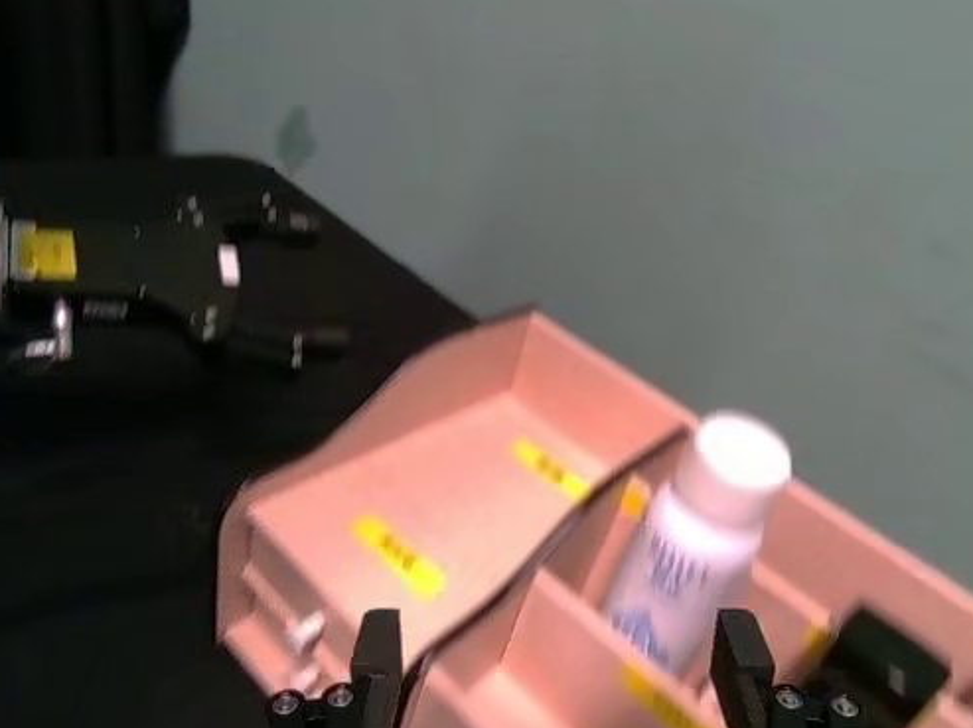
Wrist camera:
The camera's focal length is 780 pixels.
Prompt: Would you mind estimating how wide the facial cleanser at (703, 533) is? Use centimetres. Tell me briefly.
Response: The facial cleanser at (703, 533) measures 4 cm across.

Prompt: Please compute the straight-line distance between the tiered storage box at (454, 484) and the facial cleanser at (703, 533). Use centimetres. Answer in a sentence.
Response: As the crow flies, the tiered storage box at (454, 484) to the facial cleanser at (703, 533) is 14 cm.

Prompt: For my depth test, please say which of the facial cleanser at (703, 533) and the tiered storage box at (454, 484) is the farther object. Answer in a sentence.
Response: Of the facial cleanser at (703, 533) and the tiered storage box at (454, 484), the more distant from the viewpoint is the tiered storage box.

Prompt: How long is it, the facial cleanser at (703, 533)? Use centimetres. Answer in a sentence.
Response: The longest visible dimension of the facial cleanser at (703, 533) is 10 cm.

